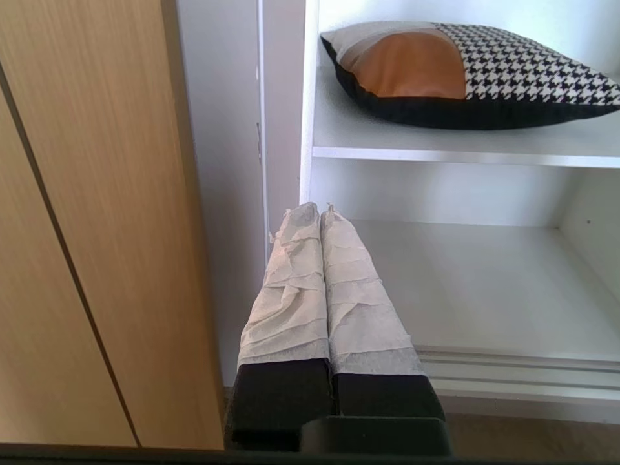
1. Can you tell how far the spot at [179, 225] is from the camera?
38.6 cm
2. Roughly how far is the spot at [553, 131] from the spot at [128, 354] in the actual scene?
69.5 cm
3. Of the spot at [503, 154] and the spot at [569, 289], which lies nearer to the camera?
the spot at [503, 154]
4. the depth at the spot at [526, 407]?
85.4 cm
